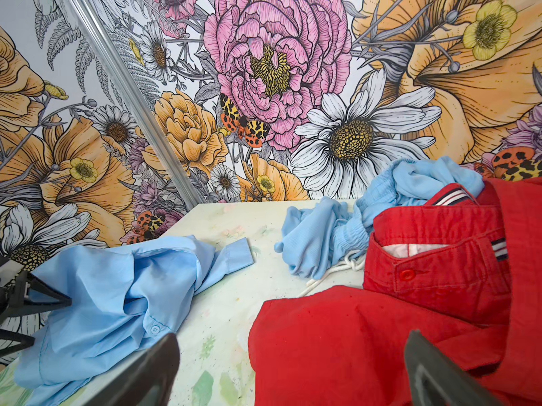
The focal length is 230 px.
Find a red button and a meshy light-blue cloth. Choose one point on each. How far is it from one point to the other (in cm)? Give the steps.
Red button: pixel (407, 275), depth ≈ 23.7 cm
Meshy light-blue cloth: pixel (323, 231), depth ≈ 38.2 cm
Gap in the image plane ≈ 7.4 cm
Depth gap = 38.2 - 23.7 = 14.5 cm
Total distance = √(gap in the image plane² + depth gap²) = √(7.4² + 14.5²) = 16.3 cm
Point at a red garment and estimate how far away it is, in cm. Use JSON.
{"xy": [529, 313], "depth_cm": 16.6}
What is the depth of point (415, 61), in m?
0.387
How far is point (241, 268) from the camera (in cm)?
48.2
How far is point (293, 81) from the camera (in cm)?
49.4
